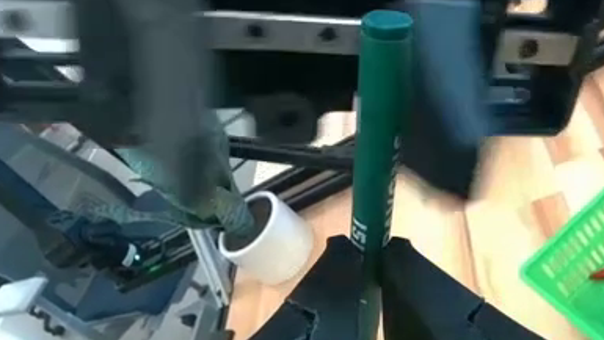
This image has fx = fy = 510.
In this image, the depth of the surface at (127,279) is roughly 84.9 cm.
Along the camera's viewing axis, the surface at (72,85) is 15.1 cm out.
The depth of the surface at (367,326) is 10.2 cm.
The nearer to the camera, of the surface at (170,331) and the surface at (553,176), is the surface at (553,176).
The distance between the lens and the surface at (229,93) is 15.4 cm.
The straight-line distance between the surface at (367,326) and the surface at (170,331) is 159.3 cm.
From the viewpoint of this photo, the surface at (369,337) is 10.3 cm away.
